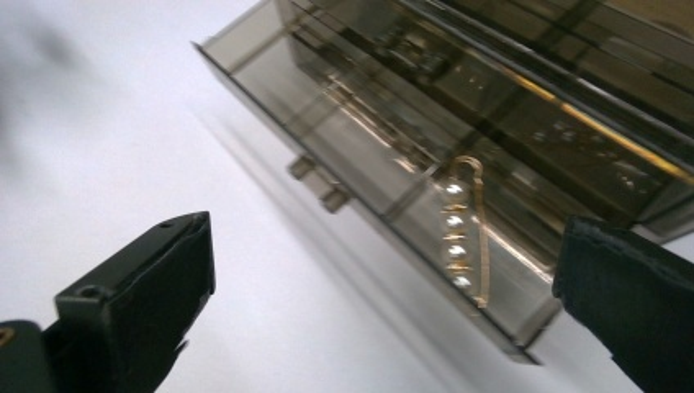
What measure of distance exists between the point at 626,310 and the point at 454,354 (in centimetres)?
12.1

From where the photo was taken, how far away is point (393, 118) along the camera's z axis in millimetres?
219

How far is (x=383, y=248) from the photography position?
0.672 feet

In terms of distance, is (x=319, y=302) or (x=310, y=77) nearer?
(x=319, y=302)

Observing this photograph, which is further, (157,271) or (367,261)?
(367,261)

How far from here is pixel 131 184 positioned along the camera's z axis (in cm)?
24.8

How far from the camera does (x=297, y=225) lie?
0.218 m

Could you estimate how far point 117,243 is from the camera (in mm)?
229

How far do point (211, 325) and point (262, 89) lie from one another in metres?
0.170

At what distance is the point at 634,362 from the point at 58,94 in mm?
395

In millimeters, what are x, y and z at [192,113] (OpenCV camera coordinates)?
(-117, -62, 268)

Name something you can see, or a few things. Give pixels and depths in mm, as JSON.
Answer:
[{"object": "gold pearl pin", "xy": [465, 238], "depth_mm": 200}]

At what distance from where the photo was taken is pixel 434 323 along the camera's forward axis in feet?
0.604

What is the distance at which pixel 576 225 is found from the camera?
80 millimetres

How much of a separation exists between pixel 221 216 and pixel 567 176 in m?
0.190

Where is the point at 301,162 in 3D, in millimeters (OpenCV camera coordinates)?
(-22, -16, 174)

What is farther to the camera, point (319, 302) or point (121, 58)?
point (121, 58)

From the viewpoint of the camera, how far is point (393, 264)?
7.88 inches
